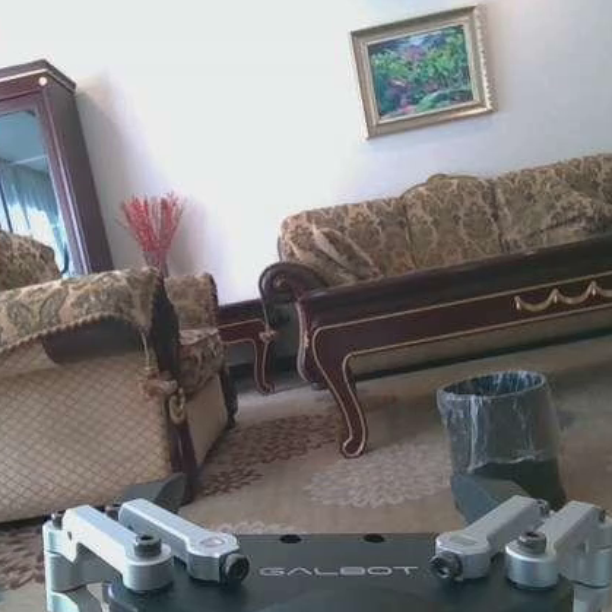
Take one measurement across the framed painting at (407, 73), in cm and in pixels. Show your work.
True size ≈ 77.1 cm
Edges: (360, 83), (484, 59)
Size in the image = sqrt((484 - 360)^2 + (83 - 59)^2) = 126 px
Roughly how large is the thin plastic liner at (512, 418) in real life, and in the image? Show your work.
True size ≈ 21.6 cm
Edges: (446, 426), (556, 414)
Size in the image = sqrt((556 - 446)^2 + (426 - 414)^2) = 111 px
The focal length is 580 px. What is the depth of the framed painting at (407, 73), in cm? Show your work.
Distance = focal length * true size / size in the image = 580 * 77.1 / 126 = 354.9 cm
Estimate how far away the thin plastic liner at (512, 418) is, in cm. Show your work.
Distance = focal length * true size / size in the image = 580 * 21.6 / 111 = 112.9 cm
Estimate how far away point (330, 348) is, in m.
1.710
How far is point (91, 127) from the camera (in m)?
3.688
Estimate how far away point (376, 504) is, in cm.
136.8
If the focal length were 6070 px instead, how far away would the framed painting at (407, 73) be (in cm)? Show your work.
Distance = focal length * true size / size in the image = 6070 * 77.1 / 126 = 3714.3 cm
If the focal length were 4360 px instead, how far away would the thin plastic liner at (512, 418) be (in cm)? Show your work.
Distance = focal length * true size / size in the image = 4360 * 21.6 / 111 = 848.4 cm
